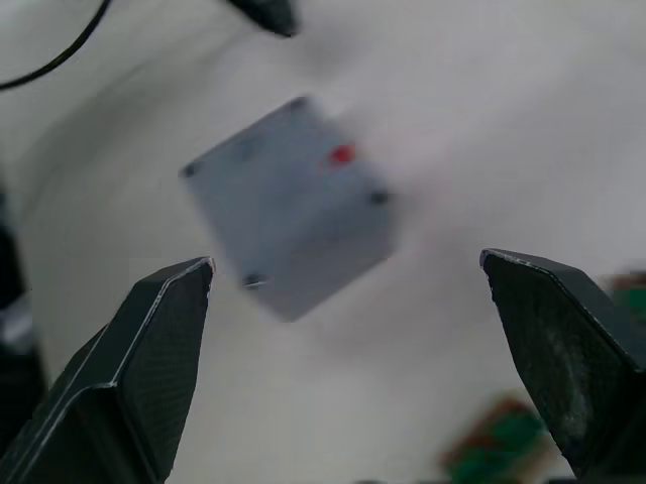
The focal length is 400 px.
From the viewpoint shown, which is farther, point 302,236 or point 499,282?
point 302,236

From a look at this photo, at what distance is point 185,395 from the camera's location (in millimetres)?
78

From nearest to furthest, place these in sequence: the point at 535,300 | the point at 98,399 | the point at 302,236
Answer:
the point at 98,399, the point at 535,300, the point at 302,236

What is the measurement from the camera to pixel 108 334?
0.064m

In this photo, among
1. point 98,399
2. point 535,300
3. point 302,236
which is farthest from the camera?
point 302,236

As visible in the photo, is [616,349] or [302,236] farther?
[302,236]

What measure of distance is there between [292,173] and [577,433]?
0.130m

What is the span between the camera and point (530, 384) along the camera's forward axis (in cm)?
8.2

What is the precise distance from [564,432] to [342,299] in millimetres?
133

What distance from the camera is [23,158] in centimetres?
29.0

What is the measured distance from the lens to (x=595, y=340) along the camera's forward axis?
6.2 centimetres

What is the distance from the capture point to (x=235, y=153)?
0.178m

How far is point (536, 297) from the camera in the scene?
0.257ft

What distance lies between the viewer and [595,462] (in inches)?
2.52

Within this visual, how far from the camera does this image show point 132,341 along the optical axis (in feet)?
0.204

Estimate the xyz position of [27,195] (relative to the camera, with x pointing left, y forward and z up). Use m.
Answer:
(0.207, 0.276, 0.032)

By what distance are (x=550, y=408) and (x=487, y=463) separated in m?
0.101

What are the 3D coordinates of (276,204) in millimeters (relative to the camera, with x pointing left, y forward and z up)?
(20, 163, 15)

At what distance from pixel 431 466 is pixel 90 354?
0.477ft

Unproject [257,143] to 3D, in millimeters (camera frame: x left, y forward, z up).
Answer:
(30, 178, 43)

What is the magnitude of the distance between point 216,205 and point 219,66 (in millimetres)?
167
